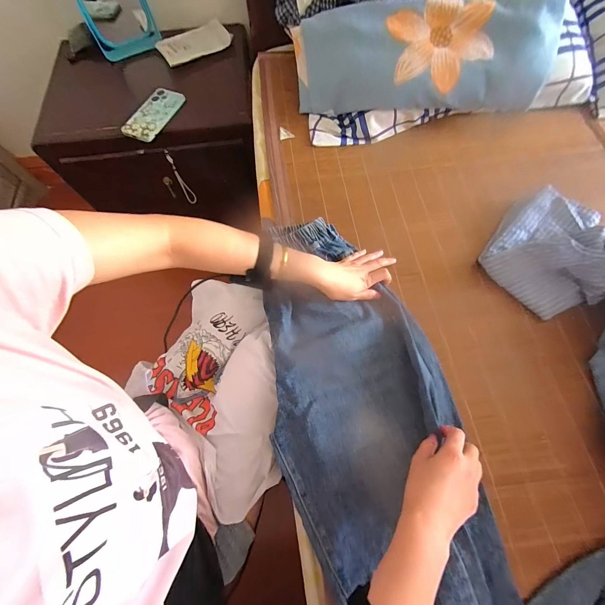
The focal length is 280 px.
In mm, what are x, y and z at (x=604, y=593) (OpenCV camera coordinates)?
(360, 348, 331)

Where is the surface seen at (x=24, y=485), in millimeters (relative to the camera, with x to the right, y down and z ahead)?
(-192, 126, 191)

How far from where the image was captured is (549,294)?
473 mm

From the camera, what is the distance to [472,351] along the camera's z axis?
0.472m

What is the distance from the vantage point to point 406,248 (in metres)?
0.537

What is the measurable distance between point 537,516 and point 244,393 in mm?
442

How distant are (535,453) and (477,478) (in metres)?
0.147

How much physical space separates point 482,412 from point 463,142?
21.69 inches

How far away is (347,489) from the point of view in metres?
0.380

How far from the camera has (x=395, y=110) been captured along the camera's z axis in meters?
0.584

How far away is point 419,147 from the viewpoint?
0.605 metres

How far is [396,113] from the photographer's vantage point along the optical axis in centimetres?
58.8

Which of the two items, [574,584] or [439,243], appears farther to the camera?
[439,243]

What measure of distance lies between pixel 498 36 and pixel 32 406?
840 mm

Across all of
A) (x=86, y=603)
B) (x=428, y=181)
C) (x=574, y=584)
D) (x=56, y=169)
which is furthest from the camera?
(x=56, y=169)

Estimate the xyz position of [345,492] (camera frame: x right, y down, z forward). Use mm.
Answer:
(59, 259, 378)

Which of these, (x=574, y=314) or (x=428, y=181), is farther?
(x=428, y=181)

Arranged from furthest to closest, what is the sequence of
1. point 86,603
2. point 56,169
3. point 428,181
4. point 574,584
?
point 56,169
point 428,181
point 574,584
point 86,603

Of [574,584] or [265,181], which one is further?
[265,181]

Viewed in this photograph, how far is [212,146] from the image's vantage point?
2.286 feet

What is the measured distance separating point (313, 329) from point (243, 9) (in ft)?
3.166

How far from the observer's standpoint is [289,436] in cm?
40.5

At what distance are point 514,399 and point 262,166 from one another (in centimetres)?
63.7
